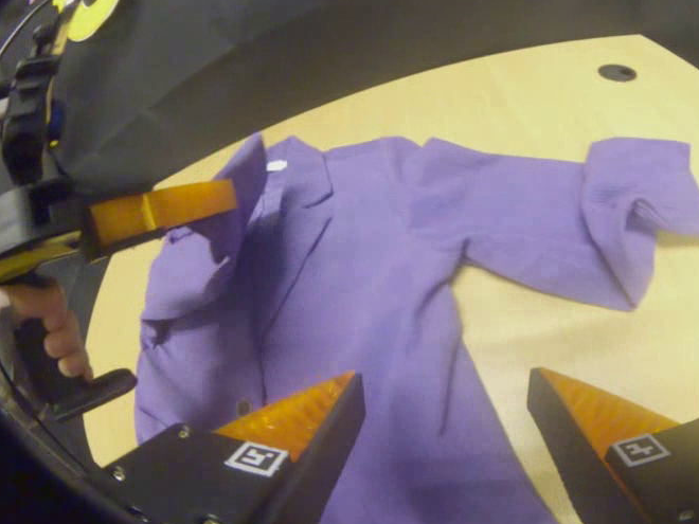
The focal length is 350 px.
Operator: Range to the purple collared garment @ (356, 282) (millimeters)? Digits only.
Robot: 291
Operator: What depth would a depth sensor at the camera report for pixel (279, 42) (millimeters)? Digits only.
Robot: 440
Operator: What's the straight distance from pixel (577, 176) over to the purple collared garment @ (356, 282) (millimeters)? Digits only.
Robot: 221
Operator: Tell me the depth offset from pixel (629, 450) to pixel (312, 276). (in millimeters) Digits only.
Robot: 272
